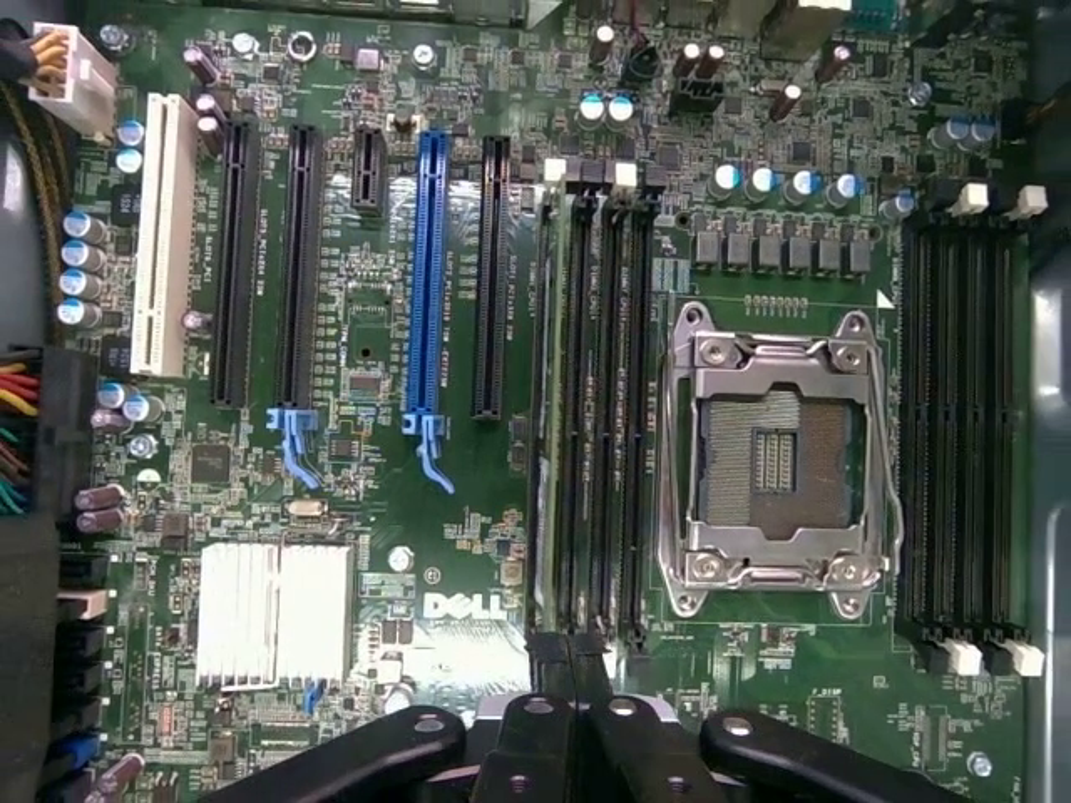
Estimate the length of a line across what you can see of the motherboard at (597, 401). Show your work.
Real span: about 30.7 cm
Edge pixels: (97, 401), (1026, 401)
Apparent span = 1026 - 97 = 929 px
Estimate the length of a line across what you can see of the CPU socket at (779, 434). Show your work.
Real span: about 8.3 cm
Edge pixels: (778, 589), (781, 336)
Apparent span = sqrt((781 - 778)^2 + (589 - 336)^2) = 253 px
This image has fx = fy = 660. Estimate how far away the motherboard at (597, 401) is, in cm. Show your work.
Distance from the camera = focal length * real span / apparent span = 660 * 30.7 / 929 = 21.8 cm
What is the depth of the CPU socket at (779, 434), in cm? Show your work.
Distance from the camera = focal length * real span / apparent span = 660 * 8.3 / 253 = 21.7 cm
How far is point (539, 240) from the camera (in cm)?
21.9
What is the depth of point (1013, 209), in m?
0.21
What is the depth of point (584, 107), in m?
0.21
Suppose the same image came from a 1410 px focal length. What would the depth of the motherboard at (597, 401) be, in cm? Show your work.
Distance from the camera = focal length * real span / apparent span = 1410 * 30.7 / 929 = 46.6 cm
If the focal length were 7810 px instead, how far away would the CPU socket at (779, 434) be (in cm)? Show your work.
Distance from the camera = focal length * real span / apparent span = 7810 * 8.3 / 253 = 256.2 cm
